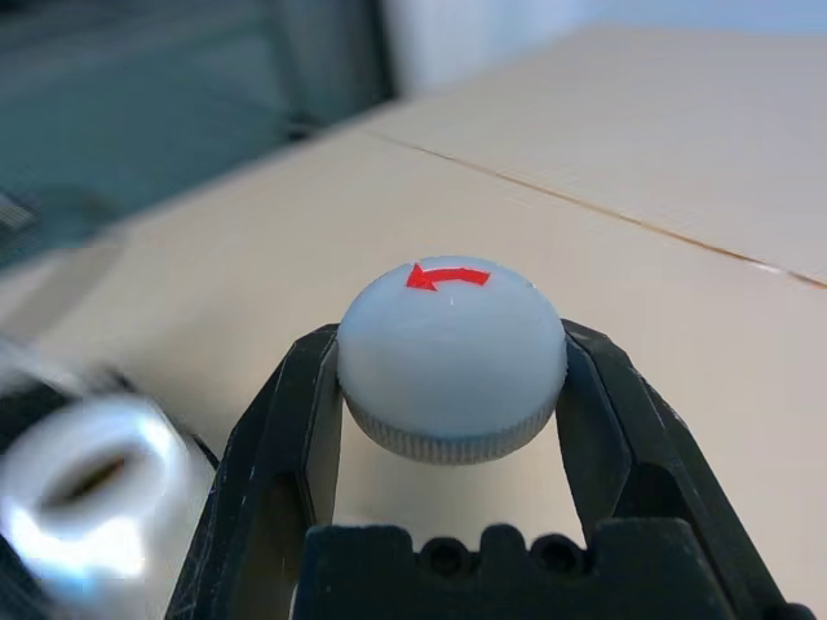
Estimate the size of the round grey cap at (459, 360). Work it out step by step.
Real size ≈ 5.0 cm
Opposite edges: (337, 360), (566, 360)
Apparent size = 566 − 337 = 229 px
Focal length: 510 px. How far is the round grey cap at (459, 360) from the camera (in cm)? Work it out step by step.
Depth = focal length × real size / apparent size = 510 × 5.0 / 229 = 11.1 cm
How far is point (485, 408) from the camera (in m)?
0.10
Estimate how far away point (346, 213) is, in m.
0.57
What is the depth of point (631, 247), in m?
0.44
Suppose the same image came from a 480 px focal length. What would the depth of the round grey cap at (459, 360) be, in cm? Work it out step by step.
Depth = focal length × real size / apparent size = 480 × 5.0 / 229 = 10.5 cm
